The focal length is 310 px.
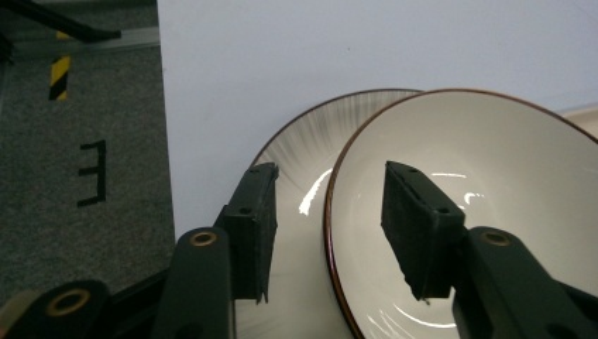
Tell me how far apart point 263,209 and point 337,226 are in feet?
0.27

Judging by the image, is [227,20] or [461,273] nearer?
[461,273]

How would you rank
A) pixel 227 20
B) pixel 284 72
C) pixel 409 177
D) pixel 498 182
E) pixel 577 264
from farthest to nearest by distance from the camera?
pixel 227 20 > pixel 284 72 > pixel 498 182 > pixel 577 264 > pixel 409 177

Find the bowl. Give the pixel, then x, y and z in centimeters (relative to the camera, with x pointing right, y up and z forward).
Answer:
(481,175), at (10.3, -0.3, 17.2)

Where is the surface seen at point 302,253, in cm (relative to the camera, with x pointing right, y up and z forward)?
(0.2, -4.2, 15.5)

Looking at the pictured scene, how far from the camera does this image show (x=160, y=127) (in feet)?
3.21

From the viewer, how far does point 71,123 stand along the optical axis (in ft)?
3.18

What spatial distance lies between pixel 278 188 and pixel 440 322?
0.331 ft

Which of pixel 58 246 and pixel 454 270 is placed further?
pixel 58 246

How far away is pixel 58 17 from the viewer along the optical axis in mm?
1011

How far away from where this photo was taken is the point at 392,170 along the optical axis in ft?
0.31

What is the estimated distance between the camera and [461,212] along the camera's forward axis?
0.234 feet

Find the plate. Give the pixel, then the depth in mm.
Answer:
(310, 141), 169 mm

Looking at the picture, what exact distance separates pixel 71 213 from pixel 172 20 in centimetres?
84.3

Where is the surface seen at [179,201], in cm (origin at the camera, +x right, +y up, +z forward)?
(-6.7, -1.8, 17.0)

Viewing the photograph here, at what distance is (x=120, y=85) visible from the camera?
41.36 inches

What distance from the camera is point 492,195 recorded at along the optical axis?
168 millimetres

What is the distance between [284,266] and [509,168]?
0.433ft

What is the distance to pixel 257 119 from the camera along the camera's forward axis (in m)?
0.20
